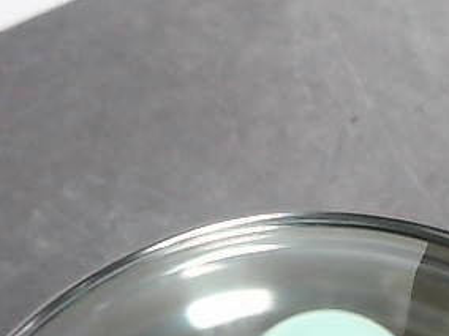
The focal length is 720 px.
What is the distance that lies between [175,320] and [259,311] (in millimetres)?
21

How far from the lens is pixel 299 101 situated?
515 mm

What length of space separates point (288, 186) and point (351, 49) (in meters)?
0.174

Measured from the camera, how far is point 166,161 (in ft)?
1.536

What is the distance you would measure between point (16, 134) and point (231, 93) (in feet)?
0.478

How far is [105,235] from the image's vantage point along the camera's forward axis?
1.375ft

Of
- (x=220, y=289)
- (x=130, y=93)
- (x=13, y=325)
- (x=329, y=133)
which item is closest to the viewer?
(x=220, y=289)

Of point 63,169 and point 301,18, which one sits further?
point 301,18

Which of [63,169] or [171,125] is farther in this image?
[171,125]

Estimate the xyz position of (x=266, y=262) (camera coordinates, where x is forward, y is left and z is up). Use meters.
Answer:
(0.180, -0.010, -0.024)

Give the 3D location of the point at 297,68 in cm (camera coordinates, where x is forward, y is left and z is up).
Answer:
(54.9, -5.6, 7.6)

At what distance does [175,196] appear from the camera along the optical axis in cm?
44.2

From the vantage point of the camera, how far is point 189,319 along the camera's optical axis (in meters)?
0.175

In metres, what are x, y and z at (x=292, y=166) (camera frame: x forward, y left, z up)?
(0.458, -0.044, 0.001)

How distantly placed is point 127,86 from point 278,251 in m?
0.374

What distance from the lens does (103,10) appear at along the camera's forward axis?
2.055 feet

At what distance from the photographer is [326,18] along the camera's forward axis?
1.992 ft

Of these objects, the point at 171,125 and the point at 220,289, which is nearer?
the point at 220,289

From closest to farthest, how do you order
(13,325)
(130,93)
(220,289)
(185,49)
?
(220,289)
(13,325)
(130,93)
(185,49)

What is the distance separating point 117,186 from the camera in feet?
1.479

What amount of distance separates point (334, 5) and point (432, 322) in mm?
488

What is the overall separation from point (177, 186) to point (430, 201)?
15.5 cm

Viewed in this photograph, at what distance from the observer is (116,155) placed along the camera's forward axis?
18.69 inches
